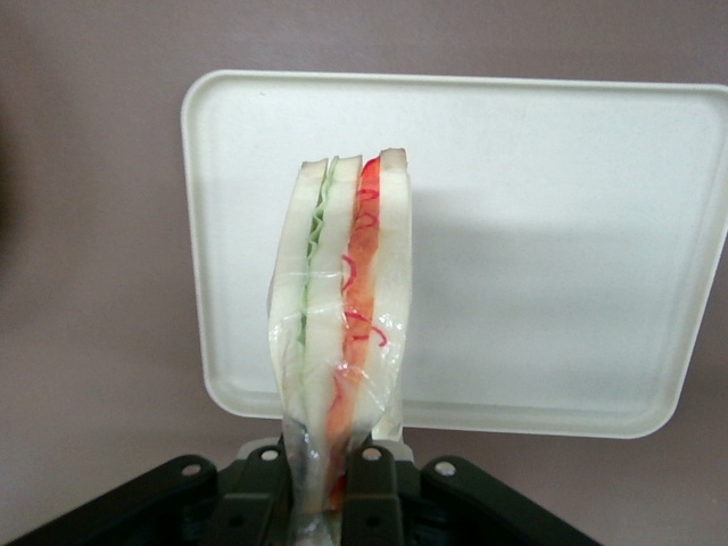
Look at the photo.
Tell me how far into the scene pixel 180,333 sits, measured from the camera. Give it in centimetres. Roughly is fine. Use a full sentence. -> The distance from the camera to pixel 180,333 is 36 cm.
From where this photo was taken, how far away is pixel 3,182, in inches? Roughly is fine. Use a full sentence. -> From where the picture was taken, pixel 3,182 is about 13 in away.
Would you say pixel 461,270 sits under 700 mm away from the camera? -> Yes
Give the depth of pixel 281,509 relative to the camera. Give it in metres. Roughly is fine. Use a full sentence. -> The distance between the lens and pixel 281,509 is 0.10 m.
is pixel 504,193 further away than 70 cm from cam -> No
